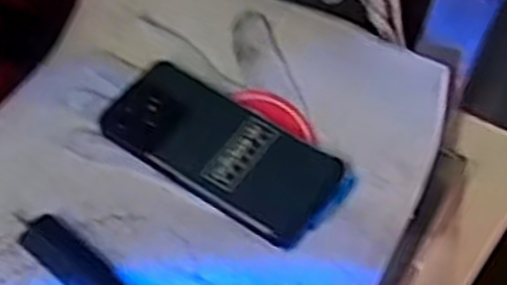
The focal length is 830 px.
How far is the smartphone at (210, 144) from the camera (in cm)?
58.5
